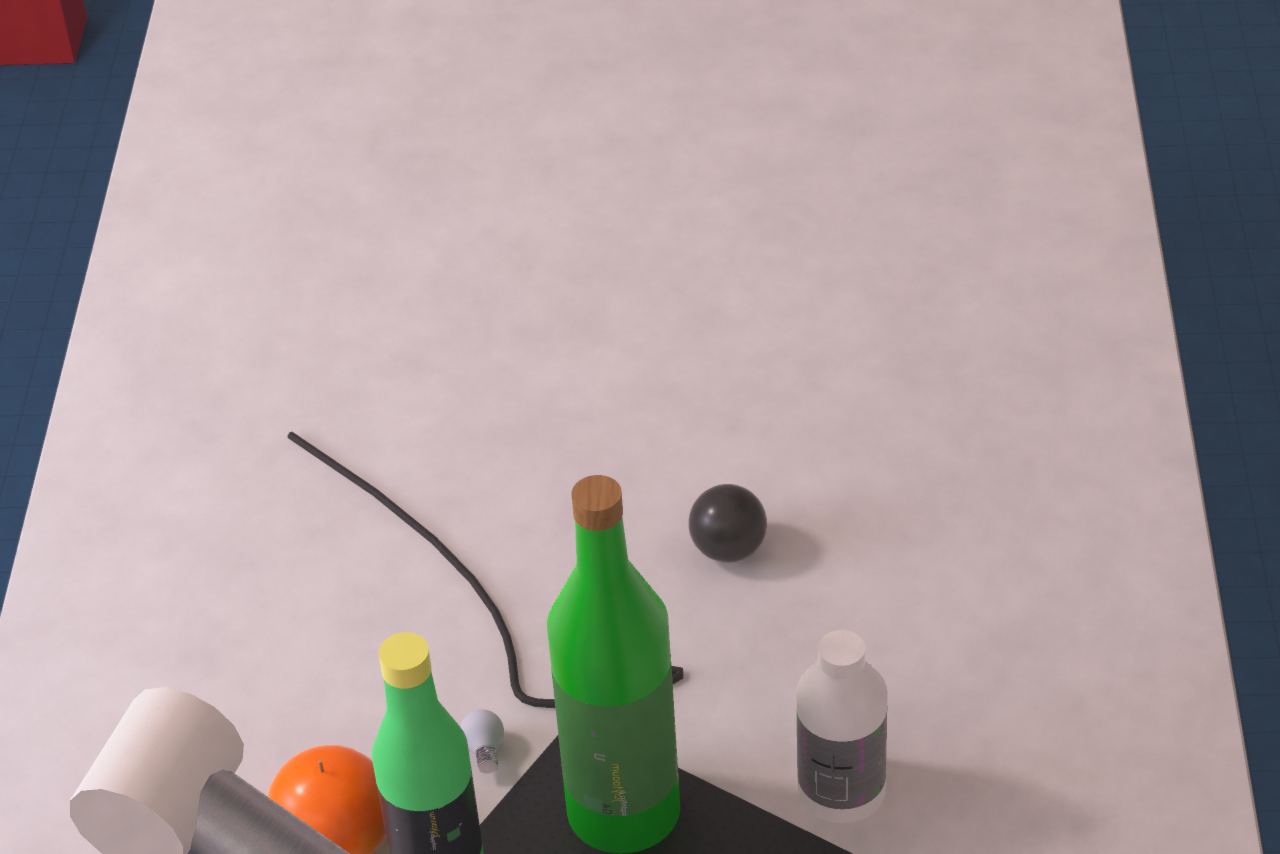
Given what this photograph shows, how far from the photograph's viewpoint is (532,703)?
6.372ft

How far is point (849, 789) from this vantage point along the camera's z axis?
183.6cm

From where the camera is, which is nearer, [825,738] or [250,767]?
[825,738]

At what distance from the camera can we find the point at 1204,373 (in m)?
3.205

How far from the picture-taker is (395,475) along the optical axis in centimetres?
211.5

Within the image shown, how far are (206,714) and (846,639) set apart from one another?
2.057 ft

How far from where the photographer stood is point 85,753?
6.351 feet

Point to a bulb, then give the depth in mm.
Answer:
[483,737], 1896 mm

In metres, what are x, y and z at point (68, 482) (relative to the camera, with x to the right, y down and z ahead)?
(-0.433, 0.042, 2.128)

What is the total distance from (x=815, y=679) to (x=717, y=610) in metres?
0.216

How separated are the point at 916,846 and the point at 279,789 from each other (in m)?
0.418

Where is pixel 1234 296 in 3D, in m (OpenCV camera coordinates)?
(0.698, -0.153, 3.296)

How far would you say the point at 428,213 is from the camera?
2.335 m

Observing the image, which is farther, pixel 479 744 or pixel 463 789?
pixel 479 744

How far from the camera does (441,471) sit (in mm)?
2116

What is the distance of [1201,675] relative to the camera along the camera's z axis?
1.936m

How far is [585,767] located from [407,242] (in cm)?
65.1

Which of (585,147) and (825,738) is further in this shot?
(585,147)
